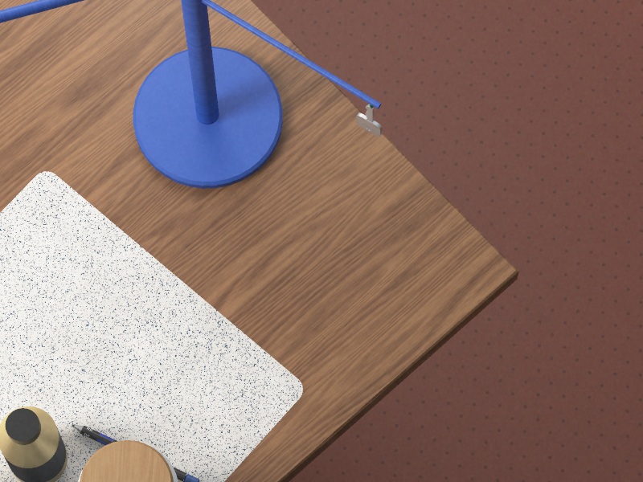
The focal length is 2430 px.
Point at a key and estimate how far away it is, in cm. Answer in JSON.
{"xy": [369, 122], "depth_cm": 207.9}
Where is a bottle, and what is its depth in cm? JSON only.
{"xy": [32, 445], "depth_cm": 213.5}
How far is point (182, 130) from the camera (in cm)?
233.2
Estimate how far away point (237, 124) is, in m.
2.33
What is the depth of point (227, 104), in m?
2.34
